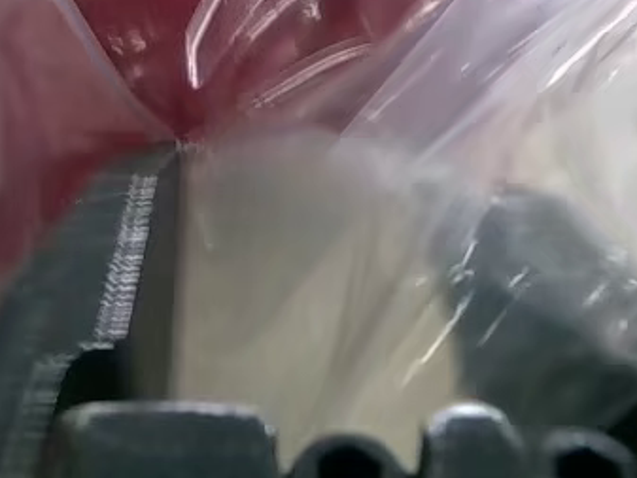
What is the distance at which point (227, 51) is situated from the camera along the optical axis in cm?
10.9

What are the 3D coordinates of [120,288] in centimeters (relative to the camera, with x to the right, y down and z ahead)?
(-1.8, 0.4, 6.6)

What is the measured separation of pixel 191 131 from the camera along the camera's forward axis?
10.7 cm

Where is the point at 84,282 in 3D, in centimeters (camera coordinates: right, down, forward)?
(-2.1, 0.4, 6.7)

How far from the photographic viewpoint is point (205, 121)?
0.353ft

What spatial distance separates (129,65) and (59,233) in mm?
42

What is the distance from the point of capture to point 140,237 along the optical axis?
0.234 feet

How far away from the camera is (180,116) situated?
107 millimetres

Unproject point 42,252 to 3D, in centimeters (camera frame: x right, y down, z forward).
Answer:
(-2.6, 0.1, 6.9)

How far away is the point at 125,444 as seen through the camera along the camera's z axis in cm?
6.2

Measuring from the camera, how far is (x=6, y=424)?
67 millimetres

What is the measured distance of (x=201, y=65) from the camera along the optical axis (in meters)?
0.11

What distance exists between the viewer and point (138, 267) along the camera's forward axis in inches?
2.69
